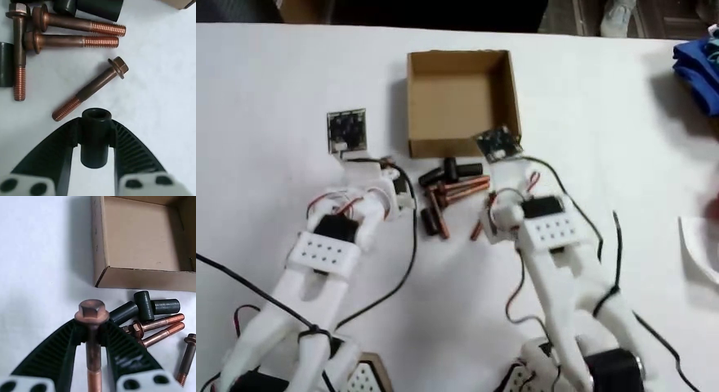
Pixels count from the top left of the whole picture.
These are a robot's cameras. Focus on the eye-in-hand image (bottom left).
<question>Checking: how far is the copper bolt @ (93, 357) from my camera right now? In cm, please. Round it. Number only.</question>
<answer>12</answer>
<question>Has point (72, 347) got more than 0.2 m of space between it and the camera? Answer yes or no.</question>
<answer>No.</answer>
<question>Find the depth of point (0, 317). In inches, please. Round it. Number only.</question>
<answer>7</answer>
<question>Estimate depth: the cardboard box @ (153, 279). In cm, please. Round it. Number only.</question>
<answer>21</answer>
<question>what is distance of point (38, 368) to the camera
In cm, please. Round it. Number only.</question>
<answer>9</answer>
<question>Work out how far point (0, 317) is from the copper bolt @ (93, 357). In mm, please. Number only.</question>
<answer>113</answer>
